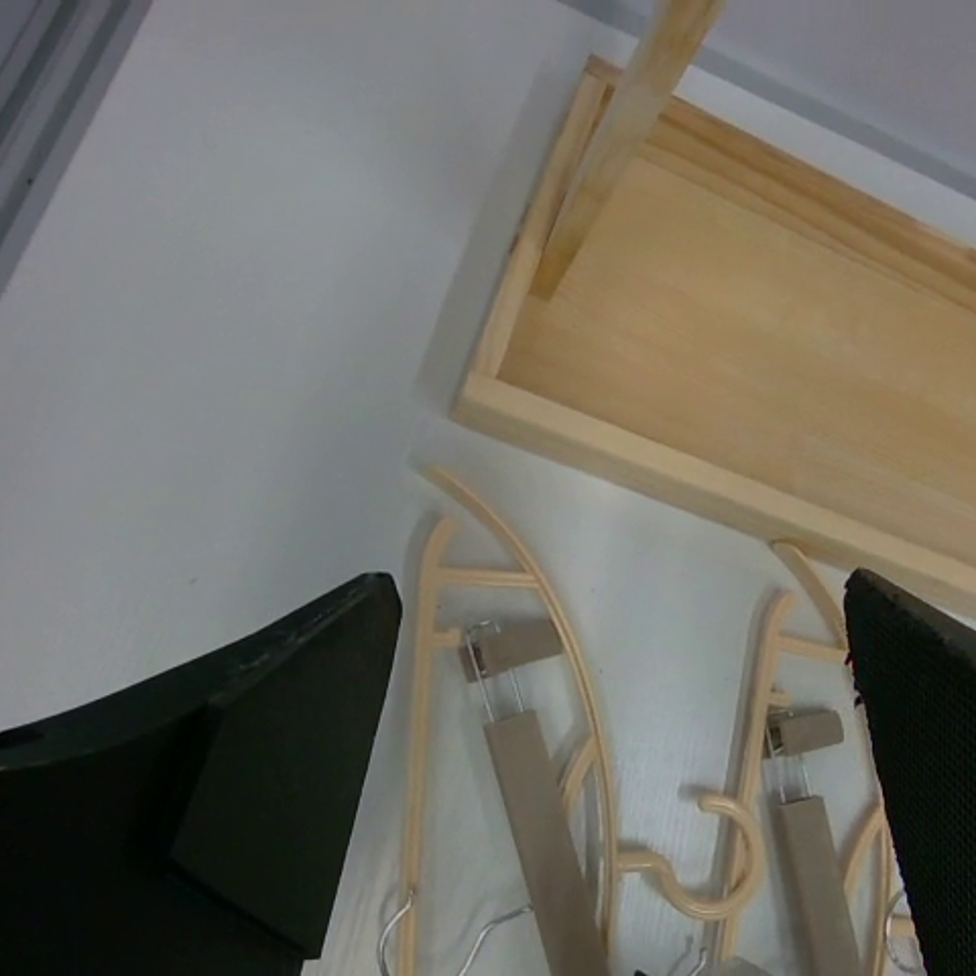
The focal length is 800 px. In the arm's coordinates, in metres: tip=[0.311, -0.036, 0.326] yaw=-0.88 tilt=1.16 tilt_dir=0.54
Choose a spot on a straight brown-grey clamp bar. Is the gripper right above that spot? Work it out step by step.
Straight brown-grey clamp bar: pixel (523, 767)
Spot straight below the gripper: (436, 662)
Error right in the image ~ 0.047 m
Error up in the image ~ -0.054 m
Image right, in the arm's axes = (cos(yaw), sin(yaw)) = (cos(-0.88), sin(-0.88)) = (0.637, -0.771)
Image up, in the arm's axes = (-sin(yaw), cos(yaw)) = (0.771, 0.637)
Move = error right * image right + error up * image up = 0.047 * (0.637, -0.771) + (-0.054) * (0.771, 0.637) = (-0.012, -0.071) m
Goal = tip + move = (0.311, -0.036) + (-0.012, -0.071) = (0.299, -0.107) m
Distance to move = sqrt((-0.012)**2 + (-0.071)**2) = 0.072 m
Lined up (within 0.02 m)? 0.072 >= 0.02, so no
